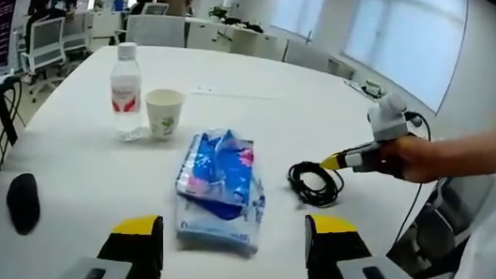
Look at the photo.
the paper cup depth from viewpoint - 318 millimeters
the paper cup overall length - 94 millimeters
